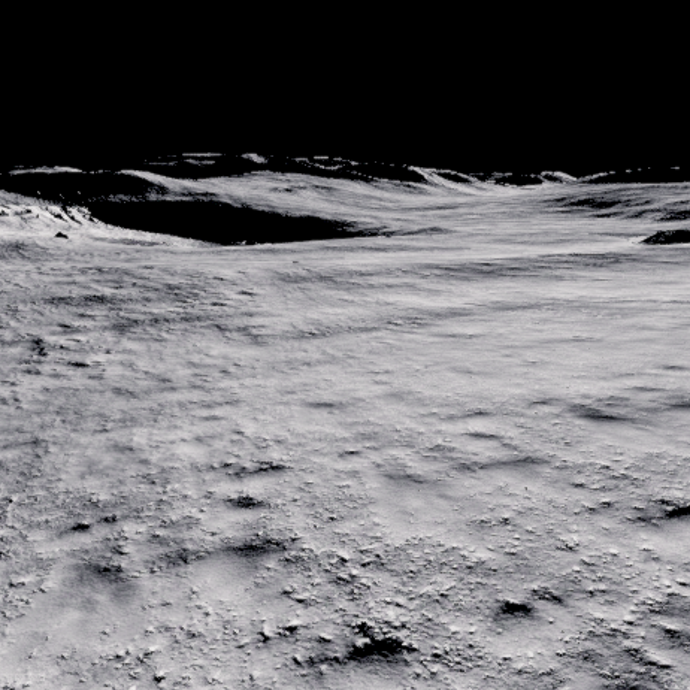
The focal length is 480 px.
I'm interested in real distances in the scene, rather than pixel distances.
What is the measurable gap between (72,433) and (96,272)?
93.0 ft

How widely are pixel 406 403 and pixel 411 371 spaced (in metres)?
2.71

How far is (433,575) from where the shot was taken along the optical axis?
4.92 m

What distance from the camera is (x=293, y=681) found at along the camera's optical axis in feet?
12.7

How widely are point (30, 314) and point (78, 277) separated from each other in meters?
9.73

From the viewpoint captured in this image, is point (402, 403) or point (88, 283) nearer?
point (402, 403)

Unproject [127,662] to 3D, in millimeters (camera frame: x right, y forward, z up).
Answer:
(-1981, 4327, -2909)

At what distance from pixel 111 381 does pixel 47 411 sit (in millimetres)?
2182

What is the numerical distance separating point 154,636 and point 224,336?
15.3 meters

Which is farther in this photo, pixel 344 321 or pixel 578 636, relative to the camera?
pixel 344 321

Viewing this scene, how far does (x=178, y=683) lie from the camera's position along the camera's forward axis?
403 centimetres

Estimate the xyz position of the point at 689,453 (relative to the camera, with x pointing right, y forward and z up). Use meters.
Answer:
(5.15, 6.80, -1.63)

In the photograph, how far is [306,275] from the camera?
34.7 metres

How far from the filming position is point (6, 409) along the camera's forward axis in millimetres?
12705

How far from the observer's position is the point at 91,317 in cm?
2356

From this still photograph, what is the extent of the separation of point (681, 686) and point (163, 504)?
6.49 metres

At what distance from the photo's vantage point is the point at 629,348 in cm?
1290

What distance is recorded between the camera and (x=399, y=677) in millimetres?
3791

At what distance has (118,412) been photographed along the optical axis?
11.7 m

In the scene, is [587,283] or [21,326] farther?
[587,283]

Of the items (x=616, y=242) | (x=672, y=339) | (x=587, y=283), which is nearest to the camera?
(x=672, y=339)

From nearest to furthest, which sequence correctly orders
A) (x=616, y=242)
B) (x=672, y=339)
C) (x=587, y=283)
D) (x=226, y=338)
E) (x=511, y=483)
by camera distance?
1. (x=511, y=483)
2. (x=672, y=339)
3. (x=226, y=338)
4. (x=587, y=283)
5. (x=616, y=242)

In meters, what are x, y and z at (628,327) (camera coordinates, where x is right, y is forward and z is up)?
(9.53, 15.64, 0.55)
